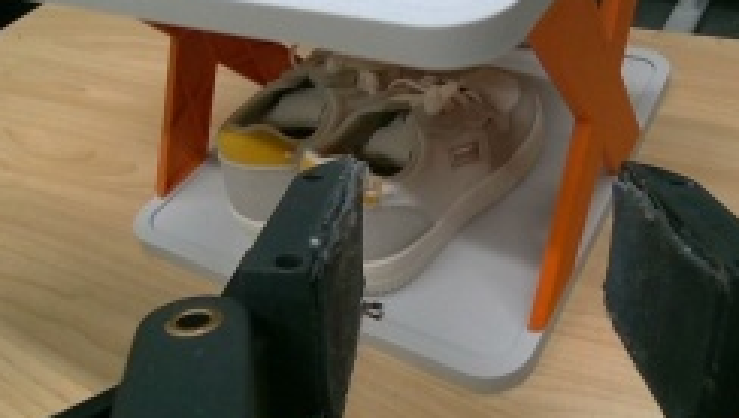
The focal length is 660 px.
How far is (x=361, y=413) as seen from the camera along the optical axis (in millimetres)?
282

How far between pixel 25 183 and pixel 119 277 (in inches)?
5.08

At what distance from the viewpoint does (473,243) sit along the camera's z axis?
12.68 inches

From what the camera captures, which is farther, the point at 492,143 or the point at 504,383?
the point at 492,143

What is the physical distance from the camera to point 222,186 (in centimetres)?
39.4

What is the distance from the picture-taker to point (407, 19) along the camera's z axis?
0.16m

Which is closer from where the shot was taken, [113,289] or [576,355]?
[576,355]

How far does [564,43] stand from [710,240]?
0.16 meters

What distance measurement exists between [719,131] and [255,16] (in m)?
0.28

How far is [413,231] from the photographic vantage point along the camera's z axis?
0.977ft

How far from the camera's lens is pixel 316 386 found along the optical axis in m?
0.08

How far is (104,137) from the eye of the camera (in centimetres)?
46.9

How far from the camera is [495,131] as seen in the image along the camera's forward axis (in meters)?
0.33

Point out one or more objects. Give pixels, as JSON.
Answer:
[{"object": "shoes", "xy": [383, 165]}]

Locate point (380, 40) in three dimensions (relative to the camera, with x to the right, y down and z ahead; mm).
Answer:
(3, -43, 170)

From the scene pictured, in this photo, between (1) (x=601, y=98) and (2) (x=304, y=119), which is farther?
(2) (x=304, y=119)

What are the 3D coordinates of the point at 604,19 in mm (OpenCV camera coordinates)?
(90, -73, 243)

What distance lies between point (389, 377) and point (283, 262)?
0.22 metres
